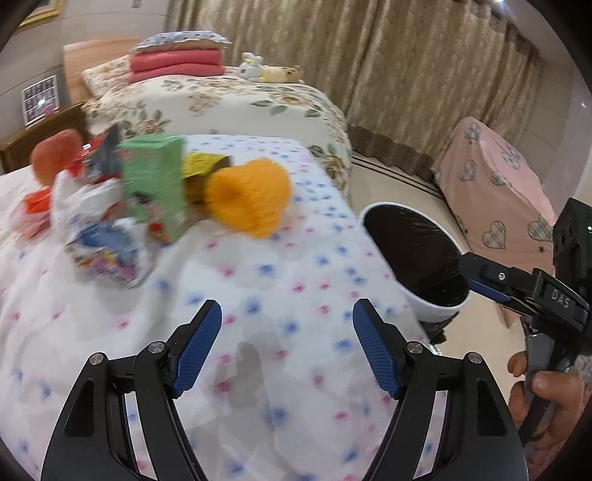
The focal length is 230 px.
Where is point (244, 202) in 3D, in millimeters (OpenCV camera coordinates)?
(-32, -32, 171)

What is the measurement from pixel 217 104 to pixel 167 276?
858 millimetres

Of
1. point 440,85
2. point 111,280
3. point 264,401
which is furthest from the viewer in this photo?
point 440,85

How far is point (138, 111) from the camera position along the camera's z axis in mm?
773

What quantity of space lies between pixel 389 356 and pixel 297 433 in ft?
0.27

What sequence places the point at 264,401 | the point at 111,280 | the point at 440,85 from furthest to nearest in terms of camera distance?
the point at 440,85, the point at 111,280, the point at 264,401

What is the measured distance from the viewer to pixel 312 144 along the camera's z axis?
0.78 m

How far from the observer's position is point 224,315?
0.14 meters

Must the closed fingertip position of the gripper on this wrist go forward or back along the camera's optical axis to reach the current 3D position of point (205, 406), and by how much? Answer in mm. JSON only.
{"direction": "back", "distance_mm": 32}

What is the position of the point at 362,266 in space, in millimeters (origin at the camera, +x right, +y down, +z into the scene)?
(70, 21, 201)

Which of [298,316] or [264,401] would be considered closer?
[264,401]

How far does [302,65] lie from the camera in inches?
54.08

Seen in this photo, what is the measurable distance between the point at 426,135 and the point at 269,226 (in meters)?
2.06

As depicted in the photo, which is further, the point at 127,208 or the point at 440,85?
the point at 440,85

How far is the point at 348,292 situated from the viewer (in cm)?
17.7

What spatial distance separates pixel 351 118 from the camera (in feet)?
5.33

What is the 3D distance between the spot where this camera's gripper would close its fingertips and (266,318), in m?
0.03

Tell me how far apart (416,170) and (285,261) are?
7.043 ft

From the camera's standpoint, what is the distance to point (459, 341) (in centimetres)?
72.9

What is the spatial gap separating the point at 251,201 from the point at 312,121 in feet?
2.42

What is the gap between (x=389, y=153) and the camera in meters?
1.77

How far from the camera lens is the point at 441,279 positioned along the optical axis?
313 mm

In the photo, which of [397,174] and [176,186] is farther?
[397,174]

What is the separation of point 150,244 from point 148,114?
0.99 meters

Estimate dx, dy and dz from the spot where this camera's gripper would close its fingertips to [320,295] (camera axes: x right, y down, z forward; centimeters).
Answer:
(2.7, 0.5, 4.0)

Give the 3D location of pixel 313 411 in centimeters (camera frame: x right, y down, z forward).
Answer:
(1.7, 10.2, 11.0)

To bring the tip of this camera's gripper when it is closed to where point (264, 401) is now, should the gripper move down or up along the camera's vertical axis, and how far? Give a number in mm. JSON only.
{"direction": "down", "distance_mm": 56}
